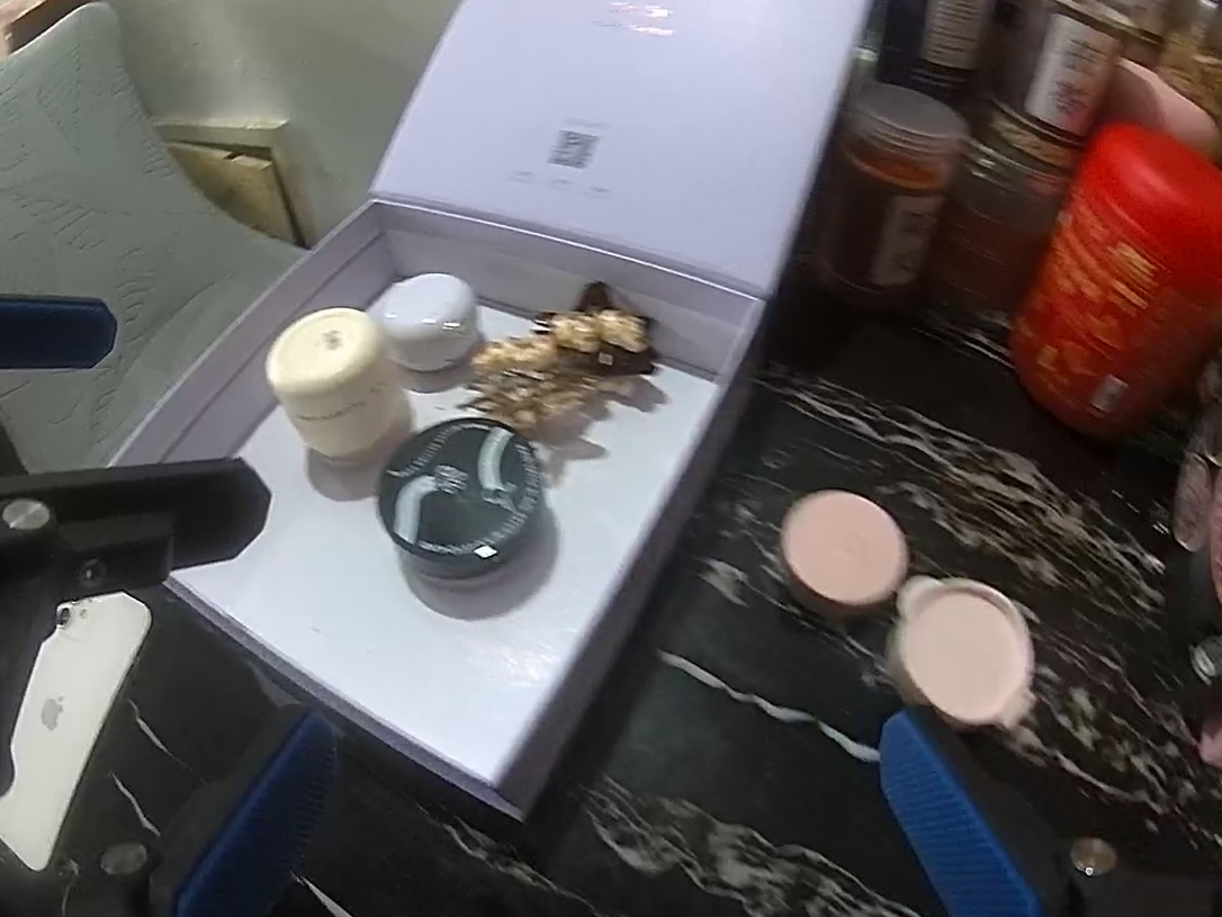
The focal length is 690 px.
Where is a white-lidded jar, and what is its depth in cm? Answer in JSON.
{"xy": [333, 380], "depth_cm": 26.3}
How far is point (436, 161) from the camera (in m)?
0.325
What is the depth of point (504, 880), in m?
0.221
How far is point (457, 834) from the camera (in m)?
0.230
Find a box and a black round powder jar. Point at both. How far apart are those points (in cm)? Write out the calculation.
Box: at (621, 111), depth ≈ 29.3 cm
Black round powder jar: at (458, 497), depth ≈ 26.2 cm
Difference across the image ≈ 19.8 cm
Depth difference = 29.3 − 26.2 = 3.1 cm
Total distance = √(difference across the image² + depth difference²) = √(19.8² + 3.1²) = 20.0 cm
